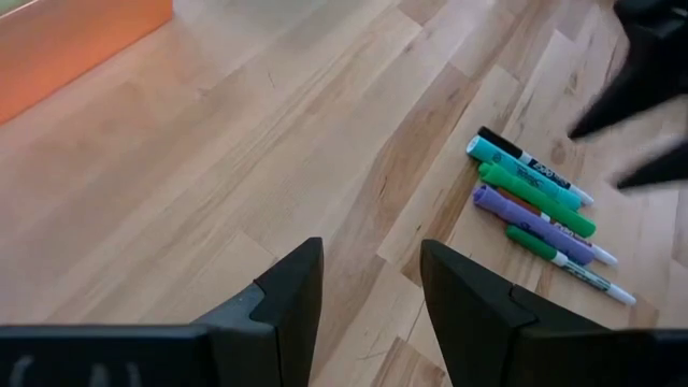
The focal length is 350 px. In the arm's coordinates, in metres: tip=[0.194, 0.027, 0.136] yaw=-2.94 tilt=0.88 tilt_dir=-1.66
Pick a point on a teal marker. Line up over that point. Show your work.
Teal marker: at (481, 149)
Where the gripper would land: (292, 320)
Error right in the image ≈ 0.156 m
Error up in the image ≈ 0.151 m
Image right, in the arm's axes = (cos(yaw), sin(yaw)) = (cos(-2.94), sin(-2.94)) = (-0.980, -0.200)
Image up, in the arm's axes = (-sin(yaw), cos(yaw)) = (0.200, -0.980)
Move = error right * image right + error up * image up = 0.156 * (-0.980, -0.200) + 0.151 * (0.200, -0.980) = (-0.123, -0.179) m
New position = tip + move = (0.194, 0.027) + (-0.123, -0.179) = (0.071, -0.152) m
Distance to move = sqrt((-0.123)^2 + (-0.179)^2) = 0.217 m
Lined up before moving (within 0.02 m)? 0.217 >= 0.02, so no
